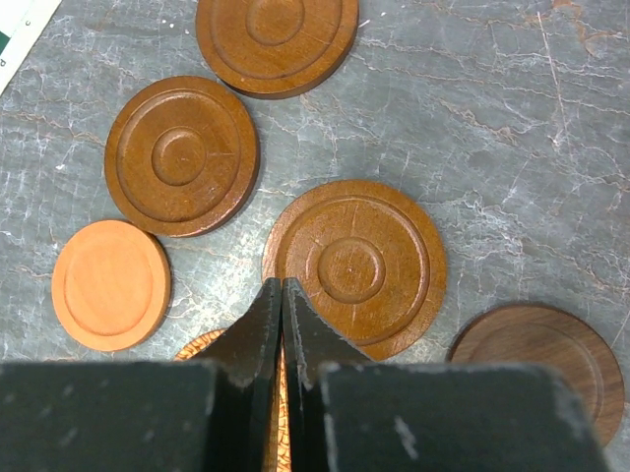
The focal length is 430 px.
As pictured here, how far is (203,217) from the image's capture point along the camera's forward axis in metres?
0.272

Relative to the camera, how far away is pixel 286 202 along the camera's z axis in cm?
27.5

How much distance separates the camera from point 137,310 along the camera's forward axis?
0.277 metres

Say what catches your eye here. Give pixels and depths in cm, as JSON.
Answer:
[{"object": "ringed wood coaster", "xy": [353, 267], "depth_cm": 26.0}]

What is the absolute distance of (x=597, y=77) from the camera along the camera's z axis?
25.6 centimetres

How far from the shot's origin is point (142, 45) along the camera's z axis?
0.300 meters

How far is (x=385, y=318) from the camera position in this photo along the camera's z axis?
9.94 inches

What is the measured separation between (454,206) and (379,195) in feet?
0.150

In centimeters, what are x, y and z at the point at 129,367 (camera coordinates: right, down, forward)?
(-1.5, 1.0, 3.3)

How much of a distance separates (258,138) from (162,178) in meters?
0.071

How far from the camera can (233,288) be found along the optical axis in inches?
10.83

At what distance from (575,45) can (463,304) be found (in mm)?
166

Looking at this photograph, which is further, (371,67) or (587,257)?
(371,67)

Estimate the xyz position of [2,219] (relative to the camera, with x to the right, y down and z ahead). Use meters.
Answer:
(-0.237, -0.012, 0.305)

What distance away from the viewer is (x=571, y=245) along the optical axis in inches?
9.84

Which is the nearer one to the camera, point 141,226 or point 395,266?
point 395,266

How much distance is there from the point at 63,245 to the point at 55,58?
0.473 feet

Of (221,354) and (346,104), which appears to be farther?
(346,104)
